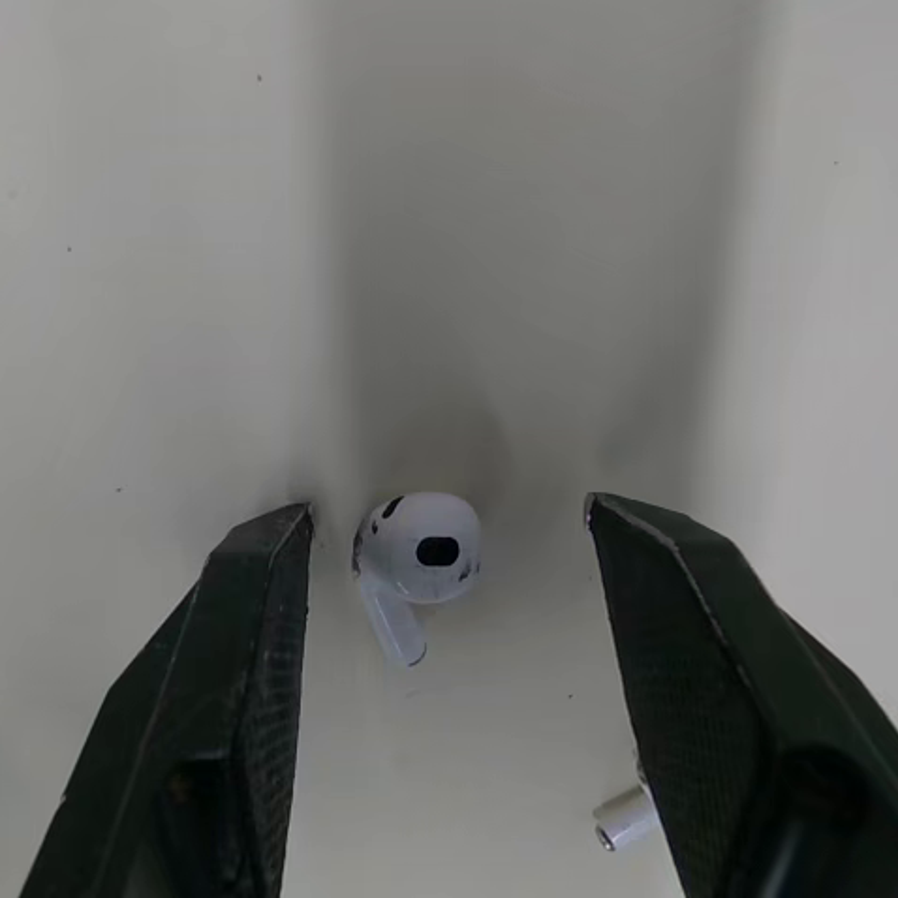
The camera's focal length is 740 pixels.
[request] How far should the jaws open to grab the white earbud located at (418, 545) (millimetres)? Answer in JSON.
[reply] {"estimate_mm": 16}
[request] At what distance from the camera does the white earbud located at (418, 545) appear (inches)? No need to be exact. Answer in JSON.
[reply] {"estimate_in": 4}
